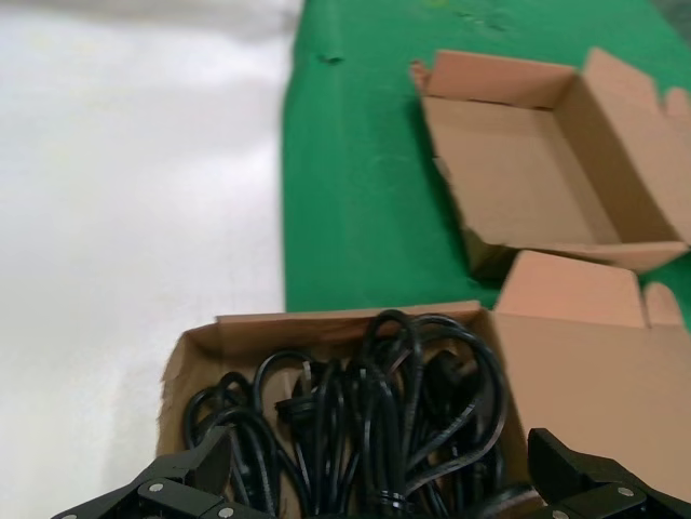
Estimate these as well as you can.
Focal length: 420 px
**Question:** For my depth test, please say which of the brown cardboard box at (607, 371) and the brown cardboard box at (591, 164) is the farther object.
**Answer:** the brown cardboard box at (591, 164)

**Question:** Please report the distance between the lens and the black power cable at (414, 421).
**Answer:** 9.4 in

